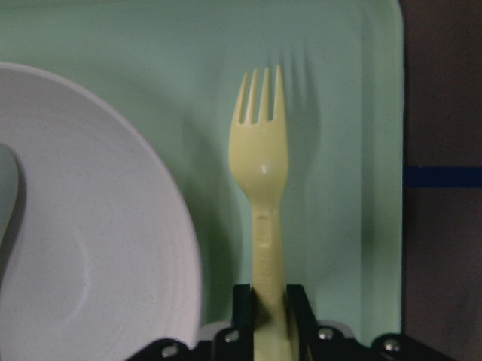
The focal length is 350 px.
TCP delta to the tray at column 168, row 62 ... Left by 4.8 centimetres; up by 11.4 centimetres; forward by 2.1 centimetres.
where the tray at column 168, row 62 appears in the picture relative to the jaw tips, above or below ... Above.
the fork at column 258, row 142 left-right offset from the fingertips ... Left by 0.5 centimetres.
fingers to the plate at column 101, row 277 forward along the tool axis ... 1.3 centimetres.
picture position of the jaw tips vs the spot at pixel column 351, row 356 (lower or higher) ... Higher.
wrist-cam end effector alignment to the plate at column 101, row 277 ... Left by 8.2 centimetres; up by 0.9 centimetres.
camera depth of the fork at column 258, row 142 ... 15.4 centimetres.
